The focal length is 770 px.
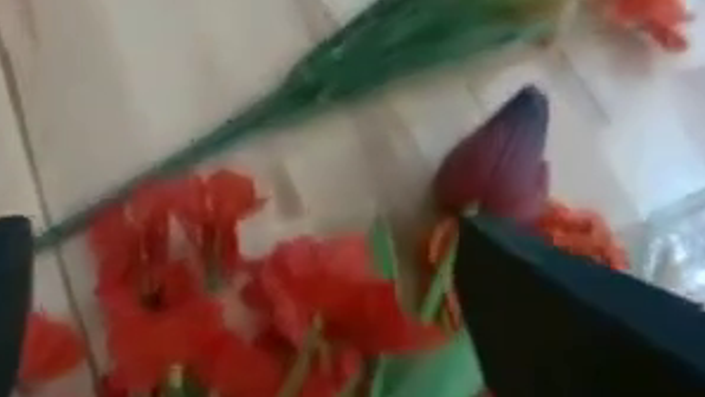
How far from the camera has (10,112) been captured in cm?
24.2

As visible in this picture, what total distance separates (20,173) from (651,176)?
24.9 centimetres

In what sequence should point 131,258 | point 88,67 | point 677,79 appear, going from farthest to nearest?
point 677,79 > point 88,67 > point 131,258

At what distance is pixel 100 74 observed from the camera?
261mm

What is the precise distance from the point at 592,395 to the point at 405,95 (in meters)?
0.23

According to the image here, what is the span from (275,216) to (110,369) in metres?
0.08

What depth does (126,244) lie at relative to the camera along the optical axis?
0.764ft

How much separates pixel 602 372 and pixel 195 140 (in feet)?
0.66

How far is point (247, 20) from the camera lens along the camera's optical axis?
0.30 m

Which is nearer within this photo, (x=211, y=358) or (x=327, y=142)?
(x=211, y=358)

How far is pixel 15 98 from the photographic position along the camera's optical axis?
0.24 metres

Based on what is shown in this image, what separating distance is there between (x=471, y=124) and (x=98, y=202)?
152 mm

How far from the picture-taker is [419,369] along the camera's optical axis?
0.762 feet

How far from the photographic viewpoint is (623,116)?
348 mm

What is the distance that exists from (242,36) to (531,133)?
110 millimetres

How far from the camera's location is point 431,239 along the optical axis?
0.28 meters

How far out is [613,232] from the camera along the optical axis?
0.32 meters

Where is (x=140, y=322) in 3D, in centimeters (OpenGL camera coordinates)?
(-5.8, -3.4, -20.7)

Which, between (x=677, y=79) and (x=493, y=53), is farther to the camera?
(x=677, y=79)

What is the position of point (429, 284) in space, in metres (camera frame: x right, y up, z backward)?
(0.024, -0.028, -0.272)

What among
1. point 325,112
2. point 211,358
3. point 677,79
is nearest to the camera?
point 211,358

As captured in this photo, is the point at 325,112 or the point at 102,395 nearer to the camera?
the point at 102,395

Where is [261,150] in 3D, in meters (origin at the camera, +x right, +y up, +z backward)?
(-0.033, 0.018, -0.274)
